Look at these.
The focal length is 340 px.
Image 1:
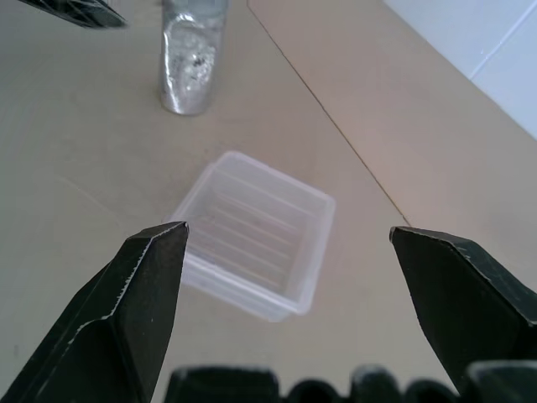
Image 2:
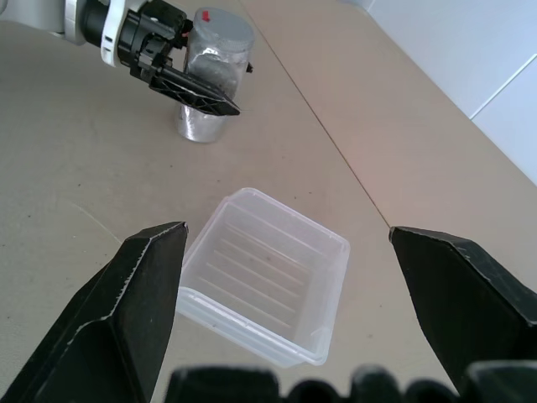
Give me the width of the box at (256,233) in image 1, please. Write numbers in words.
thirteen centimetres
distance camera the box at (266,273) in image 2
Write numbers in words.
twenty-eight centimetres
